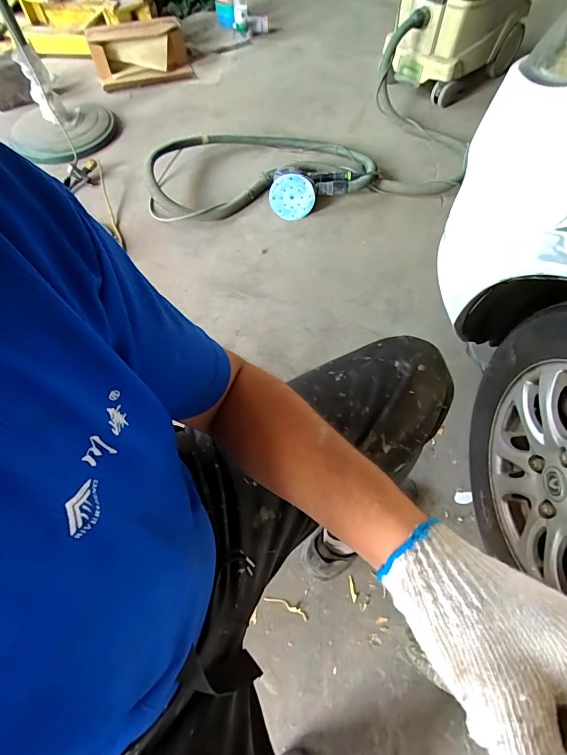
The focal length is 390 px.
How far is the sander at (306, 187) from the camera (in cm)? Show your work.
Edge pixels: (268, 190), (345, 193)
Physical size ≈ 25.3 cm
Size in the image = sqrt((345 - 268)^2 + (193 - 190)^2) = 77 px
Depth = focal length * physical size / size in the image = 390 * 25.3 / 77 = 128.1 cm
